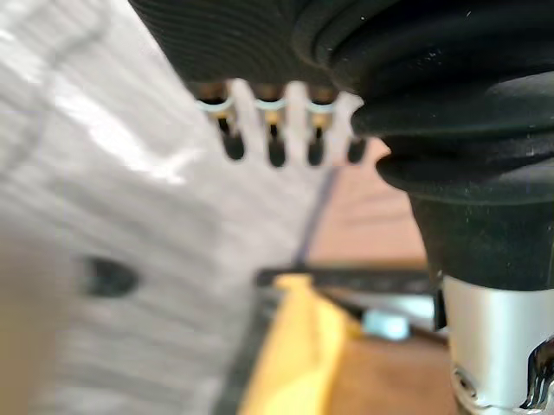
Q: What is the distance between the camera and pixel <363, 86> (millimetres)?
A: 66 mm
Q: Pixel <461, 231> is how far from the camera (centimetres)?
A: 7.1 cm
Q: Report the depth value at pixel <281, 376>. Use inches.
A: 18.3 in
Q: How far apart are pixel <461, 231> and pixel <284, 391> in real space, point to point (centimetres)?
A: 49.8 cm
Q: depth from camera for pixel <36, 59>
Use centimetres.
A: 45.4 cm
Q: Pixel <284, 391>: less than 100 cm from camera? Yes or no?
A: yes
